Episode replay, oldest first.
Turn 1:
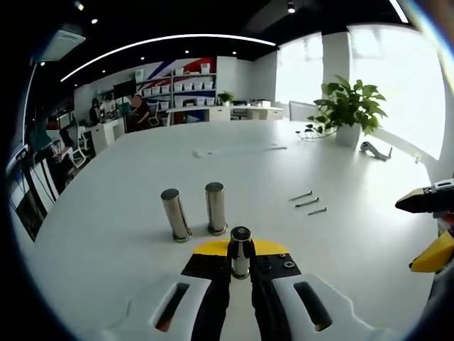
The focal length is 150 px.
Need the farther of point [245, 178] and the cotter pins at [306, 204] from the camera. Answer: Point [245, 178] is the farther one.
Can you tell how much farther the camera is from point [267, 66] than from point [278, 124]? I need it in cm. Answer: Something like 294.9 cm.
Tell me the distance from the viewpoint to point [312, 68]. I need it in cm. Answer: It's 243.5 cm away.
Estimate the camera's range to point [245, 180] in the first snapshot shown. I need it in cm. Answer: Depth: 29.3 cm.
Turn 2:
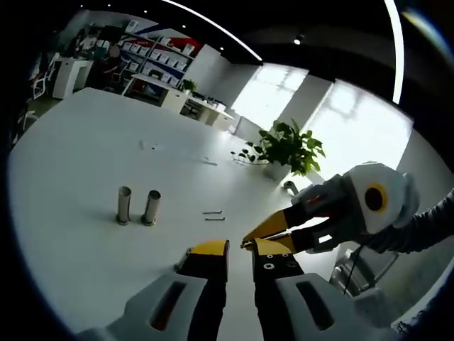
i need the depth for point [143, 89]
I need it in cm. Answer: Its depth is about 343.9 cm.
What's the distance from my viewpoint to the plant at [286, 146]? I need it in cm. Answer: It's roughly 78.0 cm from the lens.
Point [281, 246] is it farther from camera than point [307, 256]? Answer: no
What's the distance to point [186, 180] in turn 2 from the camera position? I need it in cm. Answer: Maybe 38.3 cm.
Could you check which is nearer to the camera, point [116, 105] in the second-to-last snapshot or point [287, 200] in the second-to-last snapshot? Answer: Point [287, 200] in the second-to-last snapshot is in front.
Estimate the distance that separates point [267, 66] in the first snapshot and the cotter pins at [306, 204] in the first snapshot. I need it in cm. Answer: roughly 520.7 cm
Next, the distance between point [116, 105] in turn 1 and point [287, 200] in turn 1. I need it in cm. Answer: About 438.3 cm apart.
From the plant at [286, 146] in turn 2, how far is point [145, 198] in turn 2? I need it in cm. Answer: ~72.1 cm
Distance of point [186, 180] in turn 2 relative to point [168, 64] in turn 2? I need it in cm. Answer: I'd say 516.3 cm.
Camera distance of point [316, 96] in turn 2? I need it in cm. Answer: It's roughly 235.7 cm from the lens.
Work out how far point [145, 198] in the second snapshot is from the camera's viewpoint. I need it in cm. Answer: 25.4 cm from the camera.
